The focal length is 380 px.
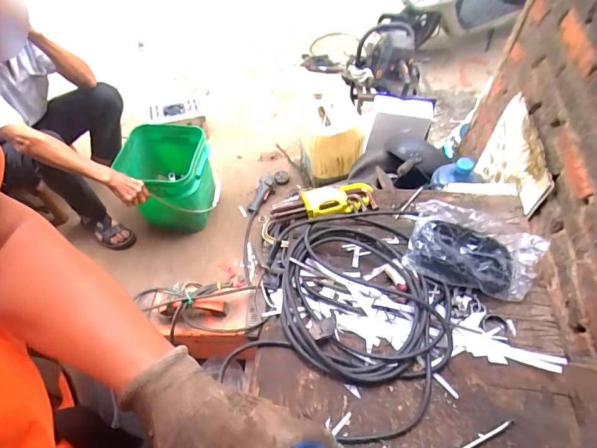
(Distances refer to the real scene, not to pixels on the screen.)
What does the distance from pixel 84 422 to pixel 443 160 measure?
133.2 cm

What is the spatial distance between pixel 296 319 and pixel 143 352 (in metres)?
0.26

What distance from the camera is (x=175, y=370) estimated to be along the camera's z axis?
0.29m

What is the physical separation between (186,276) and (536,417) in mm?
1273

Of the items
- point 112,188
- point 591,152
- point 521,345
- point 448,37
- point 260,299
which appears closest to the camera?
point 521,345

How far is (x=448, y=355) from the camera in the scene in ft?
1.59

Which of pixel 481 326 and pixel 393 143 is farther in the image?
pixel 393 143

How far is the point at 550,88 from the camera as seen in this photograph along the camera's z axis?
0.97 m

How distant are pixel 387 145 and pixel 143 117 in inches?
61.71

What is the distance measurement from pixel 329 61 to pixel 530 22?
1.56 metres

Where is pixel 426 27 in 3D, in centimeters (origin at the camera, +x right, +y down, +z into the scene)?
(70.3, -108.2, 209.6)

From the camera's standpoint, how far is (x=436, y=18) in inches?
80.19

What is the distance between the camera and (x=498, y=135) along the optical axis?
1.21 m

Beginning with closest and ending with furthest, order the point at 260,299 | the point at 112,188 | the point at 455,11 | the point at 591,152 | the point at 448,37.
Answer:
1. the point at 591,152
2. the point at 260,299
3. the point at 112,188
4. the point at 455,11
5. the point at 448,37

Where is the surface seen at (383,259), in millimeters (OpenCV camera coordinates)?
(126, 52, 563)

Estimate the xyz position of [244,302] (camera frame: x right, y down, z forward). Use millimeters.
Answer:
(-157, 228, 1113)

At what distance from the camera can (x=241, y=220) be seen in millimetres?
1639

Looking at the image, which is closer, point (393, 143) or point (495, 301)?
point (495, 301)

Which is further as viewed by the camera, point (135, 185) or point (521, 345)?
point (135, 185)

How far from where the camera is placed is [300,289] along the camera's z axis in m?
0.56

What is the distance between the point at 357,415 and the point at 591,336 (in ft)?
2.00

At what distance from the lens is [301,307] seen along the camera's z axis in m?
0.54

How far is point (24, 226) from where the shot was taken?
34.7 centimetres
